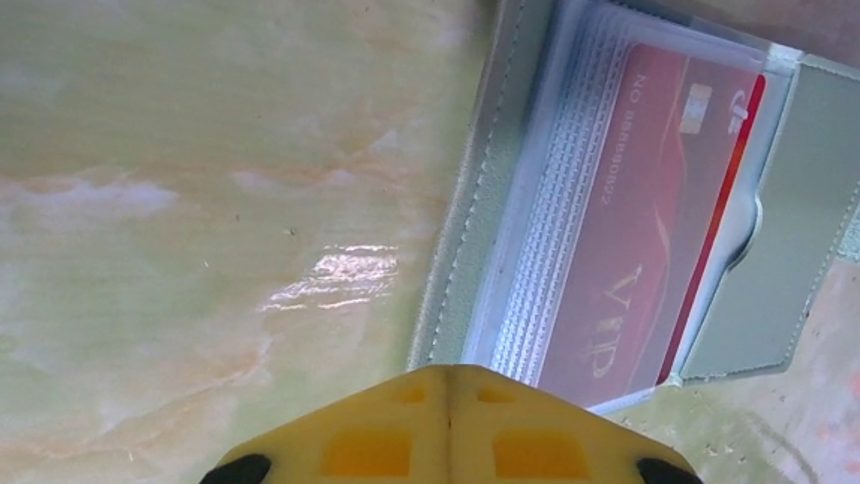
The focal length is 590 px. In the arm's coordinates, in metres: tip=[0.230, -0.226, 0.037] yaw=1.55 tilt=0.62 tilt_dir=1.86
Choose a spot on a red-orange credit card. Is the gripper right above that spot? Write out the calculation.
Red-orange credit card: pixel (656, 213)
Spot straight below the gripper: (375, 290)
Gap right in the image: about 0.064 m
Gap up in the image: about 0.007 m
Image right, in the arm's axes = (cos(yaw), sin(yaw)) = (cos(1.55), sin(1.55)) = (0.021, 1.000)
Image up, in the arm's axes = (-sin(yaw), cos(yaw)) = (-1.000, 0.021)
Move = gap right * image right + gap up * image up = 0.064 * (0.021, 1.000) + 0.007 * (-1.000, 0.021) = (-0.006, 0.064) m
Goal = tip + move = (0.230, -0.226) + (-0.006, 0.064) = (0.224, -0.162) m
Length of the move = sqrt((-0.006)^2 + 0.064^2) = 0.064 m
Lined up (within 0.02 m)? 0.064 >= 0.02, so no
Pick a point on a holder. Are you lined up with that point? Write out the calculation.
Holder: pixel (489, 162)
Spot straight below the gripper: (375, 290)
Gap right in the image: about 0.020 m
Gap up in the image: about 0.025 m
Image right, in the arm's axes = (cos(yaw), sin(yaw)) = (cos(1.55), sin(1.55)) = (0.021, 1.000)
Image up, in the arm's axes = (-sin(yaw), cos(yaw)) = (-1.000, 0.021)
Move = gap right * image right + gap up * image up = 0.020 * (0.021, 1.000) + 0.025 * (-1.000, 0.021) = (-0.025, 0.021) m
Goal = tip + move = (0.230, -0.226) + (-0.025, 0.021) = (0.205, -0.205) m
Length of the move = sqrt((-0.025)^2 + 0.021^2) = 0.033 m
Lined up (within 0.02 m)? 0.033 >= 0.02, so no
